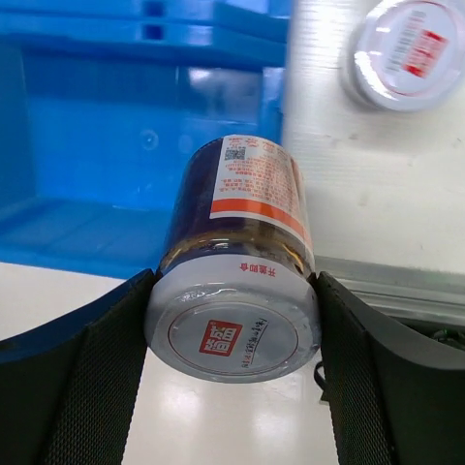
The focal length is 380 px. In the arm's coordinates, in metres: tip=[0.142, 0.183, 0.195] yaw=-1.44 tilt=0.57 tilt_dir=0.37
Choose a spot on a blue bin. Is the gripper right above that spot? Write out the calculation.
Blue bin: pixel (76, 118)
Spot straight below the gripper: (236, 280)
Gap right in the picture: about -0.175 m
Gap up in the picture: about 0.053 m
Picture right, in the arm's axes = (cos(yaw), sin(yaw)) = (cos(-1.44), sin(-1.44)) = (0.130, -0.991)
Picture up, in the arm's axes = (-sin(yaw), cos(yaw)) = (0.991, 0.130)
Move = gap right * picture right + gap up * picture up = -0.175 * (0.130, -0.991) + 0.053 * (0.991, 0.130) = (0.030, 0.180) m
New position = tip + move = (0.142, 0.183) + (0.030, 0.180) = (0.172, 0.363) m
Distance to move = sqrt(0.030^2 + 0.180^2) = 0.182 m
Lined up (within 0.02 m)? 0.182 >= 0.02, so no
